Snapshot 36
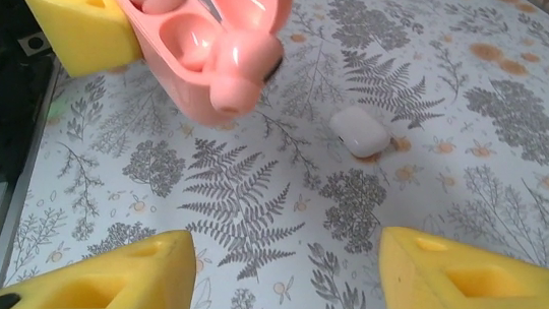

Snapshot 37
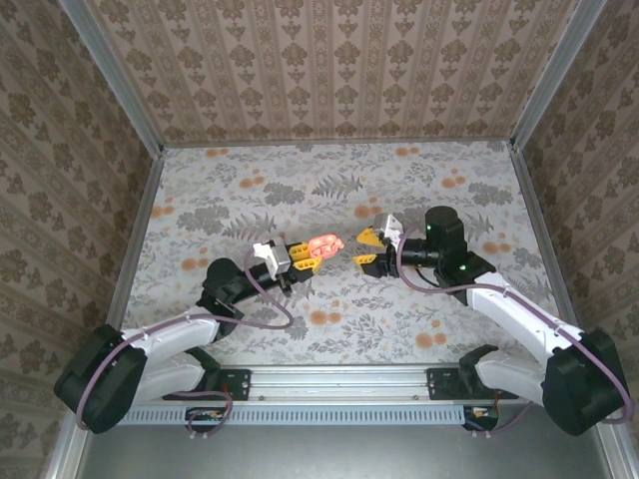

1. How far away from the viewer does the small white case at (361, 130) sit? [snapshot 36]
39.2 centimetres.
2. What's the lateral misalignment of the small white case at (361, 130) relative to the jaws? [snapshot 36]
7.9 centimetres right.
